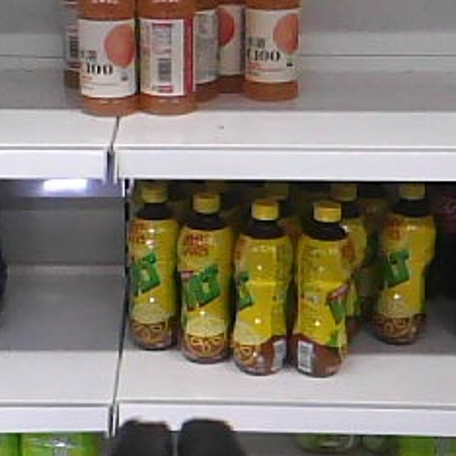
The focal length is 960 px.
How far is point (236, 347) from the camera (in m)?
1.121
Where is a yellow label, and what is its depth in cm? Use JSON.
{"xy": [408, 240], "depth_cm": 112.9}
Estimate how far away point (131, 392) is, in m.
1.088
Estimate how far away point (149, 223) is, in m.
1.113
